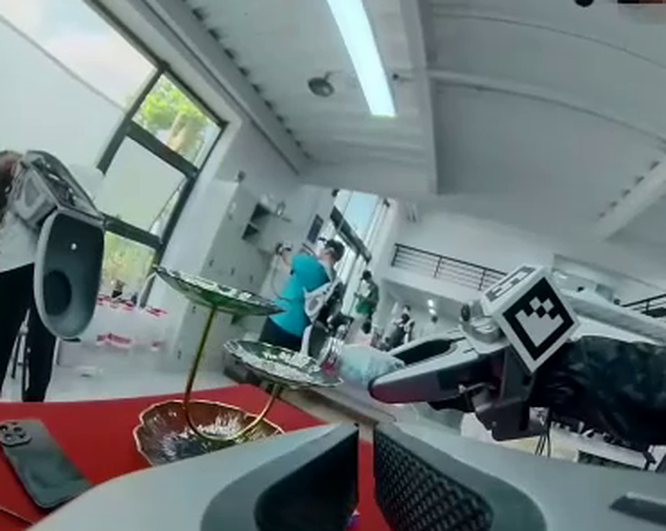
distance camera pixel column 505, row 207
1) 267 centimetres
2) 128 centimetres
1
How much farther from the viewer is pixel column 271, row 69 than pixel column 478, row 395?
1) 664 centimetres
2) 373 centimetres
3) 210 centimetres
3
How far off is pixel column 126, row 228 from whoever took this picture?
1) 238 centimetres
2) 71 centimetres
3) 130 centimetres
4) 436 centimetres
1
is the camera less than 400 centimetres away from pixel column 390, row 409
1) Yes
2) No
1
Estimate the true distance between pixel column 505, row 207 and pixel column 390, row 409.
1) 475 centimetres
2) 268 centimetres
2
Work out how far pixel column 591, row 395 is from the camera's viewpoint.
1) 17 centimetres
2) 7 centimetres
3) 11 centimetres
1
